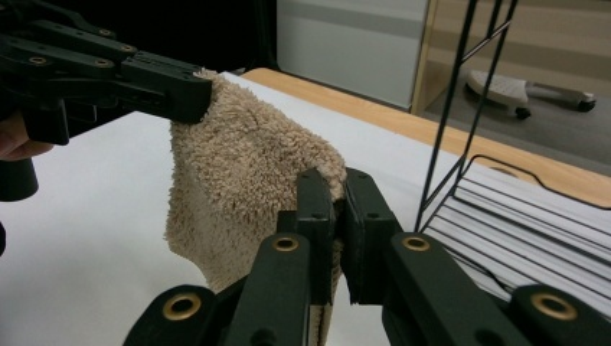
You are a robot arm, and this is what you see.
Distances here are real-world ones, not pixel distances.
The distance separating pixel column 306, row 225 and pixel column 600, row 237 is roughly 38.0 centimeters.
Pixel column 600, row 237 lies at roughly 31.0 centimeters from the camera.
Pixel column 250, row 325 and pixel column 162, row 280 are 29.4 centimeters apart.
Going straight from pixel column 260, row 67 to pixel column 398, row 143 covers 137.8 centimeters.
